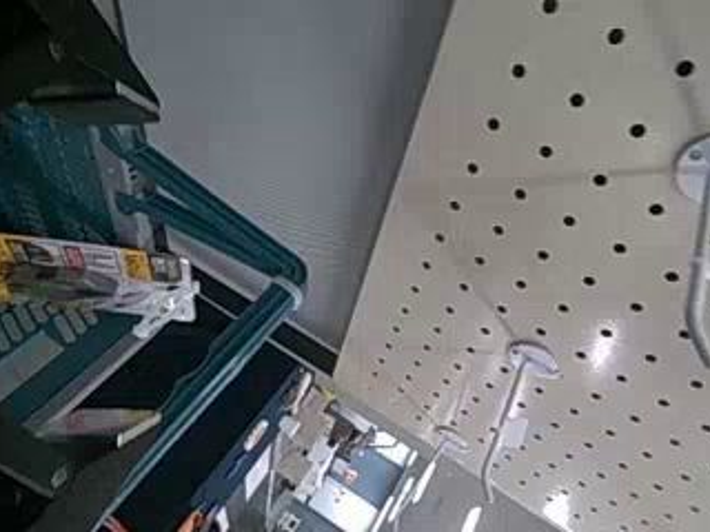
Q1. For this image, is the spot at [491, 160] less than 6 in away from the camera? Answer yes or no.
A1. no

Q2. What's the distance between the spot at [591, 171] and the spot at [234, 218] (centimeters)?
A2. ~17.1 cm

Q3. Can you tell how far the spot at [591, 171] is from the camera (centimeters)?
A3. ~22.3 cm

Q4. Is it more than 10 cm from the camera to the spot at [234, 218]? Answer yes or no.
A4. yes

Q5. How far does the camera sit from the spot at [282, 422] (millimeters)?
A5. ~2001 mm

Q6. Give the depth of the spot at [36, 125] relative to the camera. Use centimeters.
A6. ~27.2 cm

